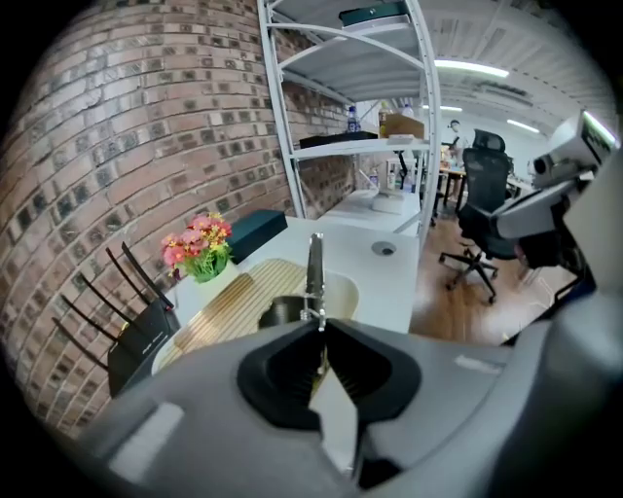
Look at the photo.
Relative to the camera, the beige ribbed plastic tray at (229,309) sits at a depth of five inches.
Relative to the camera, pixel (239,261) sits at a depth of sixteen inches.
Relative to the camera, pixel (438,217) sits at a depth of seventy-nine inches.
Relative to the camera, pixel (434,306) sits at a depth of thirty-seven inches.
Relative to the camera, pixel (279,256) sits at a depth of sixteen inches.
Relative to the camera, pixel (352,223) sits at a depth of thirty-one inches.
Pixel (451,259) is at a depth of fifty inches.
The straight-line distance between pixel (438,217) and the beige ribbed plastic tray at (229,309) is one hundred thirteen inches.
